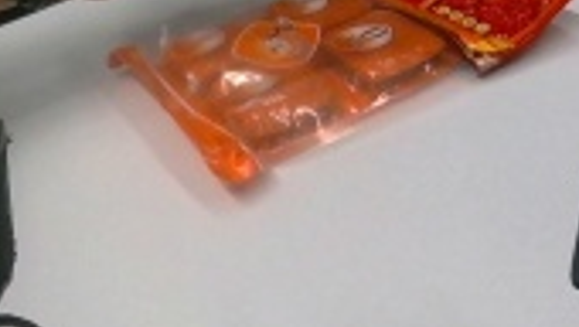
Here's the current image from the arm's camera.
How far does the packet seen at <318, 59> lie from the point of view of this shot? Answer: 45.0 centimeters
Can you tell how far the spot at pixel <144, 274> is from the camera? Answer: 34.9 centimeters
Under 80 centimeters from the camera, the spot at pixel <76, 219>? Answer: Yes
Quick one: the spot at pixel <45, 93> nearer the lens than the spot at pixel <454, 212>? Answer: No
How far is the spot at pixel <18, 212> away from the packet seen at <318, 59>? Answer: 19.6 centimeters
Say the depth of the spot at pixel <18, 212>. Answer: 39.7 centimeters
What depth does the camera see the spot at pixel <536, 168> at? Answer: 37.2 centimeters
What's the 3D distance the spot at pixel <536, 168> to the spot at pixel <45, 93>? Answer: 31.5 centimeters
